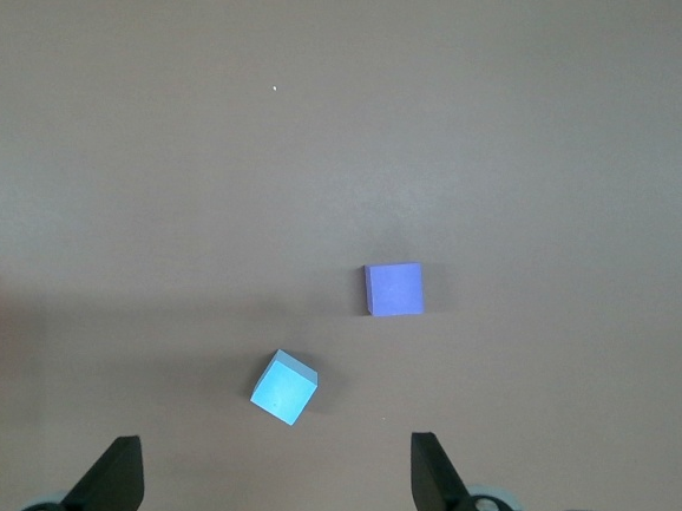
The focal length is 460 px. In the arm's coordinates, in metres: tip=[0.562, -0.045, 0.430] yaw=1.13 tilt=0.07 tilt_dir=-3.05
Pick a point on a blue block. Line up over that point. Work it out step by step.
Blue block: pixel (287, 385)
Going straight down, the gripper lands at: (307, 302)
Gap right in the image ~ -0.025 m
Gap up in the image ~ -0.092 m
Image right, in the arm's axes = (cos(yaw), sin(yaw)) = (cos(1.13), sin(1.13)) = (0.427, 0.904)
Image up, in the arm's axes = (-sin(yaw), cos(yaw)) = (-0.904, 0.427)
Move = gap right * image right + gap up * image up = -0.025 * (0.427, 0.904) + (-0.092) * (-0.904, 0.427) = (0.072, -0.062) m
Target = tip + move = (0.562, -0.045) + (0.072, -0.062) = (0.634, -0.107) m
Length of the move = sqrt(0.072**2 + (-0.062)**2) = 0.095 m
Lined up to begin with (within 0.02 m)? 0.095 >= 0.02, so no
